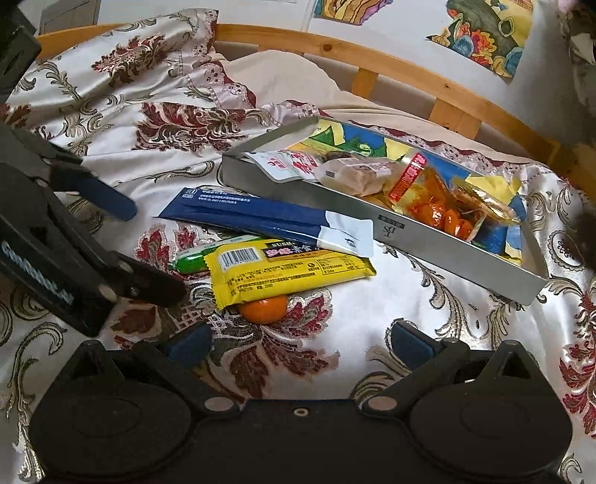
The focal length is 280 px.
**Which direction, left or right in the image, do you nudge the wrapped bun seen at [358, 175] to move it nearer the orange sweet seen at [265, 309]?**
left

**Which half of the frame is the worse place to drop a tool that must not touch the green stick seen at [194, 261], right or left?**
left

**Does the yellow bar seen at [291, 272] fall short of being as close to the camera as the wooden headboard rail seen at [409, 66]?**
no

